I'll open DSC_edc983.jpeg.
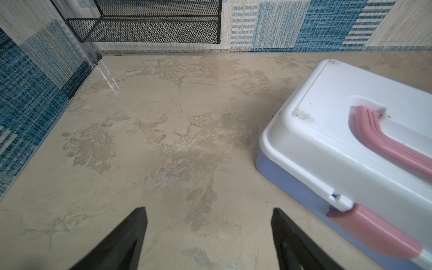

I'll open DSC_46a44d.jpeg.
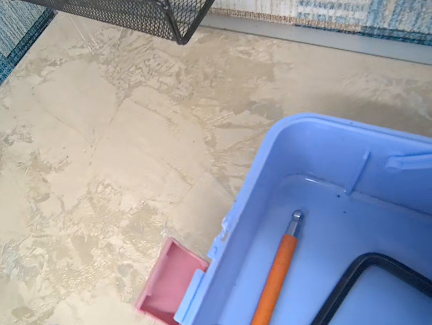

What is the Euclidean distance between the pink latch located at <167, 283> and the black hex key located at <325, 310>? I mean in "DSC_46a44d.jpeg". Best guess: 0.111m.
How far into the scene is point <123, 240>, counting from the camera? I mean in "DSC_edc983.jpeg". 0.071m, roughly.
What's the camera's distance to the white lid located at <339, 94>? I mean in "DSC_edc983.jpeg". Approximately 0.166m.
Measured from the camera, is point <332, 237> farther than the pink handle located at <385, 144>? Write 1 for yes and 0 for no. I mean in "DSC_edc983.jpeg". 1
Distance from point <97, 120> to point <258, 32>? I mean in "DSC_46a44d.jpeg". Looks like 0.215m.
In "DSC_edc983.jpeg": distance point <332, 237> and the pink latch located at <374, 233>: Best guess: 0.077m.
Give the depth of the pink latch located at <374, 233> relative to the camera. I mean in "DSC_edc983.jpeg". Approximately 0.141m.
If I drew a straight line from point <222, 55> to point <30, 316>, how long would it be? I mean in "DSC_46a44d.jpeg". About 0.336m.
